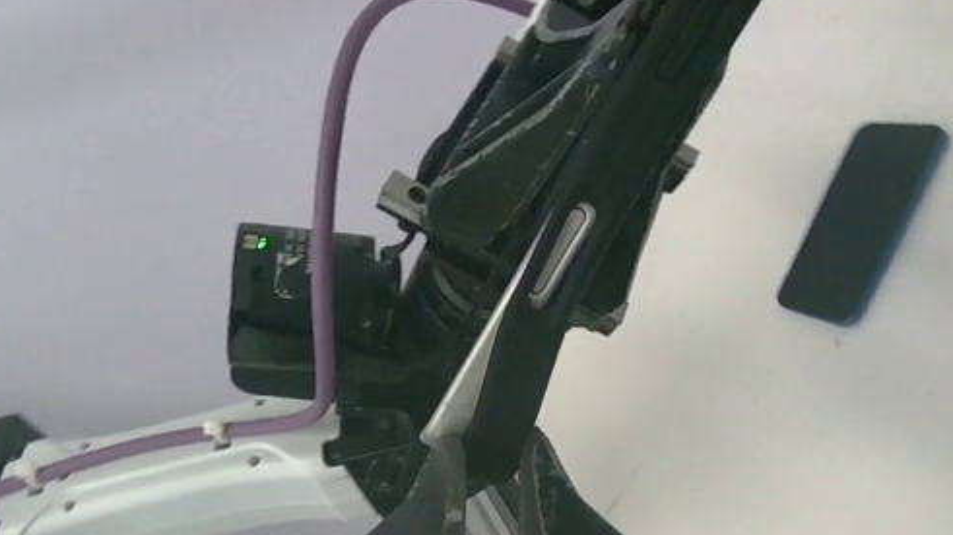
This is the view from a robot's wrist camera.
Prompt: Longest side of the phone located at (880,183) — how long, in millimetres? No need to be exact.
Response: 145 millimetres

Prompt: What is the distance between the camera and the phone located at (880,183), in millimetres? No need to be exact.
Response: 515 millimetres

